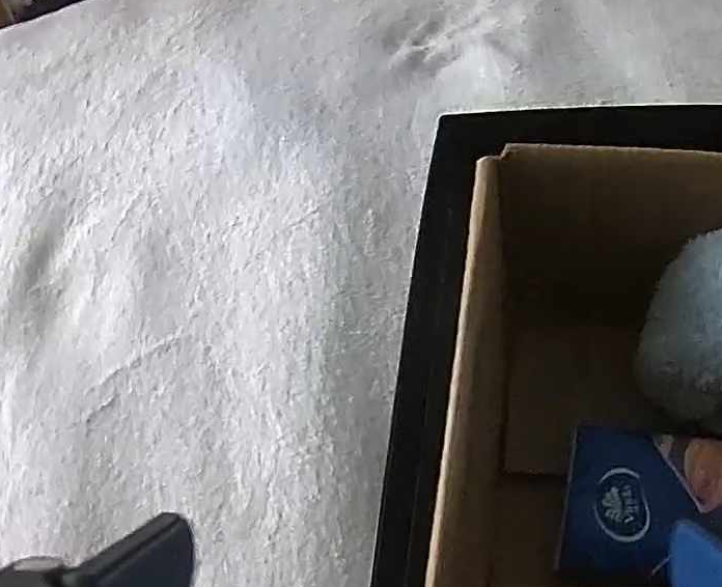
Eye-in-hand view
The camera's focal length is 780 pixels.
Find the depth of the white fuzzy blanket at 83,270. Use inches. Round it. about 16 in
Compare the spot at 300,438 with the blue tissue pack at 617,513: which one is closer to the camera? the blue tissue pack at 617,513
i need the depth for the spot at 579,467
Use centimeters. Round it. about 24 cm
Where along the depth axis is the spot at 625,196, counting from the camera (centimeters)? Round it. about 24 cm
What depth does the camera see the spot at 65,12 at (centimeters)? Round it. about 60 cm
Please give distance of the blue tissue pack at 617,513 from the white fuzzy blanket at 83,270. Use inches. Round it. about 12 in
